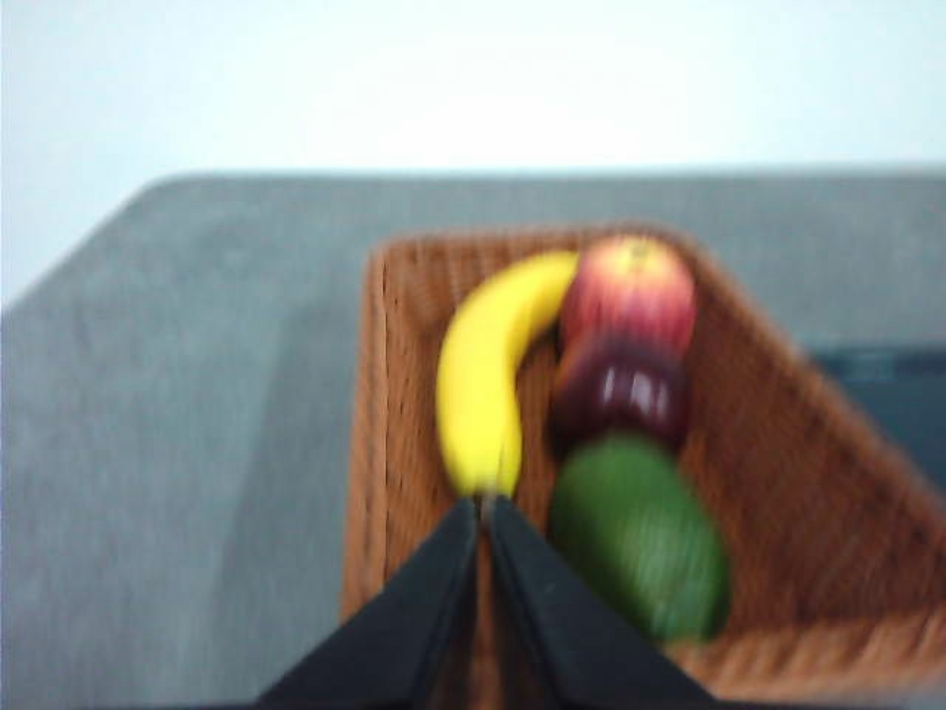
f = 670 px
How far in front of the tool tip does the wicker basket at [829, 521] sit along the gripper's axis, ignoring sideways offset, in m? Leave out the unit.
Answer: 0.108
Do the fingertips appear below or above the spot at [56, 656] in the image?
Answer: above
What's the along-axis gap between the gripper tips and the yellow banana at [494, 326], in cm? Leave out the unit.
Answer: 22.2
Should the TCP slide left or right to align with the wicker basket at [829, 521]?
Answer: right
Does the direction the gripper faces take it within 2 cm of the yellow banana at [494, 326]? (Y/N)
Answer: N
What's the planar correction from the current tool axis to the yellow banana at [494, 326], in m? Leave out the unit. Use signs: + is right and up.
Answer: [0.004, -0.035]
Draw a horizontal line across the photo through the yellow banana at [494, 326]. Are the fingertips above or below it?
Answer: below
